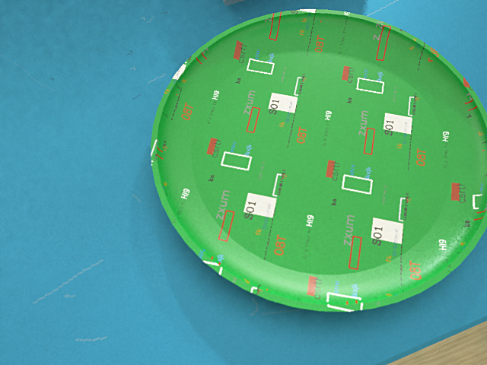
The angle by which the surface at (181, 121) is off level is 24°.
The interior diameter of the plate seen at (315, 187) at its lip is 16.7 cm.
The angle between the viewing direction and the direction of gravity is 26°.
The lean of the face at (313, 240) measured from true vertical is 90°.
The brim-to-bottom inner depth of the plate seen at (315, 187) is 1.1 cm.
